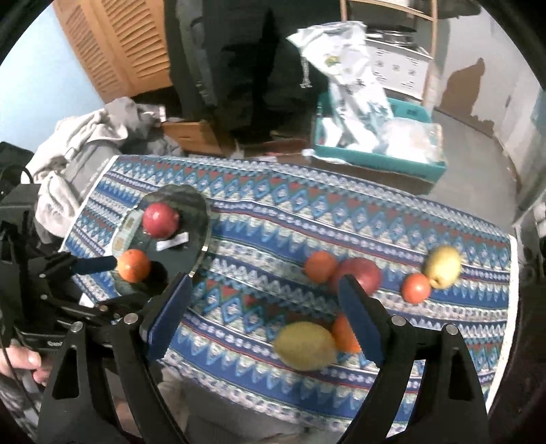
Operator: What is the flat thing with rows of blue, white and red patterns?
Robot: It is a patterned cloth covering the table.
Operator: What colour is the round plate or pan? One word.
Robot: Black
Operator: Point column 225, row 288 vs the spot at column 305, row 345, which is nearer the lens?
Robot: The spot at column 305, row 345
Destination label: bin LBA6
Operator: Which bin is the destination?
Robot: Bin LBA6
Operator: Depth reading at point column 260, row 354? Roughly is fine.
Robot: 252 millimetres
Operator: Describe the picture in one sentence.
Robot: A fisheye view shows several fruits and a dark round dish on a patterned cloth, with black gripper parts in the foreground and a cluttered room behind.
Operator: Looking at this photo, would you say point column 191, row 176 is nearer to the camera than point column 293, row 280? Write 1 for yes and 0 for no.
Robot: 0
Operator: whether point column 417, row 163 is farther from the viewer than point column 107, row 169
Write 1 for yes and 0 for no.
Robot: 0
